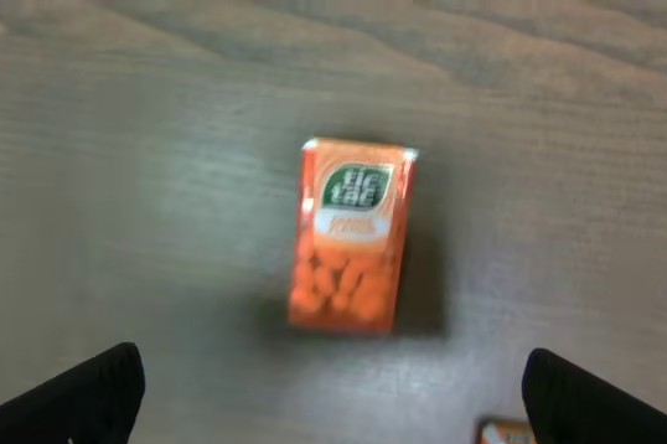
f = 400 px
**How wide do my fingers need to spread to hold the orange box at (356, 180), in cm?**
3.6

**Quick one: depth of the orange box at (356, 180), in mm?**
133

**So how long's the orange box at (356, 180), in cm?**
6.4

